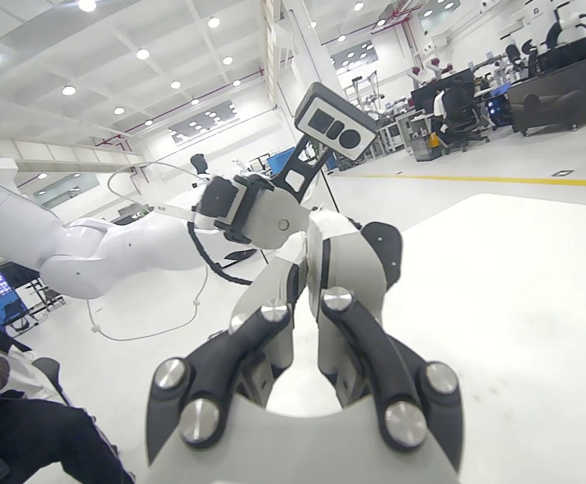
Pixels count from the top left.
| the point at (554, 17) z-depth | 2.6 metres. |
| the point at (212, 126) z-depth | 5.8 metres. |
| the point at (399, 220) z-depth | 2.6 metres. |
| the point at (173, 72) z-depth | 4.9 metres. |
| the point at (195, 0) z-depth | 3.6 metres. |
| the point at (194, 135) z-depth | 5.8 metres. |
